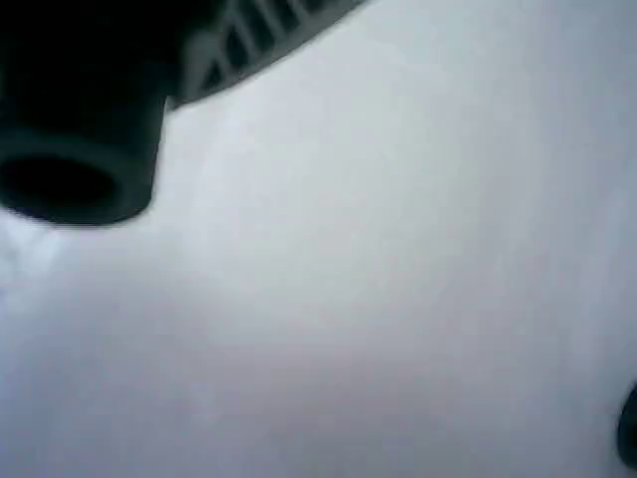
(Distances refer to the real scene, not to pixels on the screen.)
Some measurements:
From the spot at pixel 38,232 to the spot at pixel 220,110 it is 3.5 inches.
Taking depth into account, the spot at pixel 197,116 and the spot at pixel 40,312 are 4.1 inches apart.
Measured from the camera, the spot at pixel 40,312 is 7.4 inches away.
The camera is separated from the spot at pixel 197,116 by 6.8 inches.
The camera sees the spot at pixel 220,110 at a depth of 6.9 inches.
